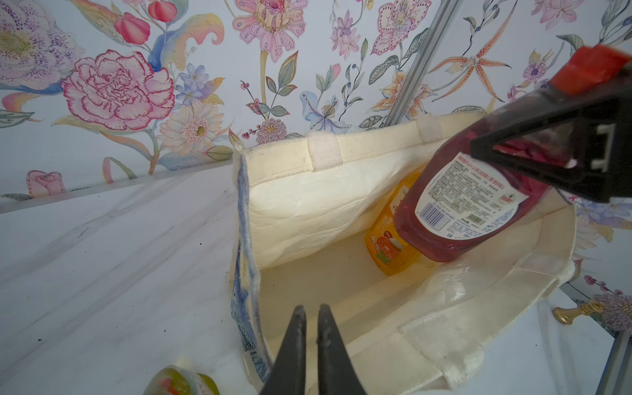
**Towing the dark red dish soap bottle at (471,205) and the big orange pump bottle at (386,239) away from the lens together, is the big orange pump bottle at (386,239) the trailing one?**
no

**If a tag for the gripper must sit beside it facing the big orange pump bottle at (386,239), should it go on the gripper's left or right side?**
right

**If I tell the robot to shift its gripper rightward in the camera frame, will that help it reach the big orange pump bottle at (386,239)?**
yes

